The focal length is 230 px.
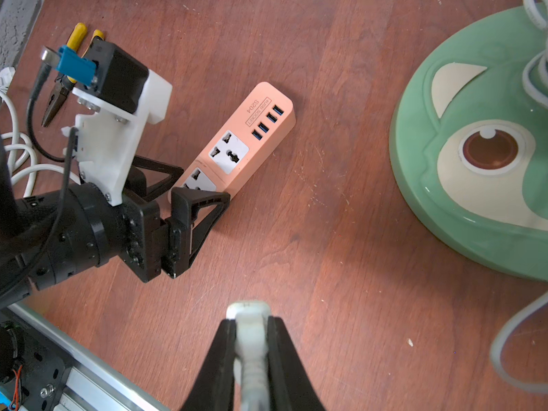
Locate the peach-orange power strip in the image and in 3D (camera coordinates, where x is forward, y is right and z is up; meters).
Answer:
(245,142), at (0.234, -0.030, 0.060)

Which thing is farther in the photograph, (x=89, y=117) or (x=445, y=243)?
(x=445, y=243)

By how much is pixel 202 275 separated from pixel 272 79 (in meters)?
0.23

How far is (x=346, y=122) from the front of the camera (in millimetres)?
252

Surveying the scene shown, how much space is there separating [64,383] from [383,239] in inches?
15.77

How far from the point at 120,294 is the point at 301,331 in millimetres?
219

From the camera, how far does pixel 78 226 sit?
156mm

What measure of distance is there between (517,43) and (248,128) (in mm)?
235

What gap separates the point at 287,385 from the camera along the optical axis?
0.06 metres

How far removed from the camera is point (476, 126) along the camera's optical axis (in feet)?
0.66

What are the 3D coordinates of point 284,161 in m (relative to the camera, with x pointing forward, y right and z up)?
(0.258, 0.010, 0.046)

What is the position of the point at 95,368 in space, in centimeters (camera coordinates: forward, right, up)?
(25.8, -21.3, -18.1)

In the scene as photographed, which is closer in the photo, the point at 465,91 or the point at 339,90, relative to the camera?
the point at 465,91

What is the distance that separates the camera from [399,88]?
0.814 feet

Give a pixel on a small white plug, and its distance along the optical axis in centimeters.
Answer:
[248, 311], 8.7 centimeters

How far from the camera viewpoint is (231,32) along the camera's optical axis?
300 millimetres

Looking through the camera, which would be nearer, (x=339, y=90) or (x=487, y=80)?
(x=487, y=80)

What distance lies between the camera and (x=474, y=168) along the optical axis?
0.20 metres

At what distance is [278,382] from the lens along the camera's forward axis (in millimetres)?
64
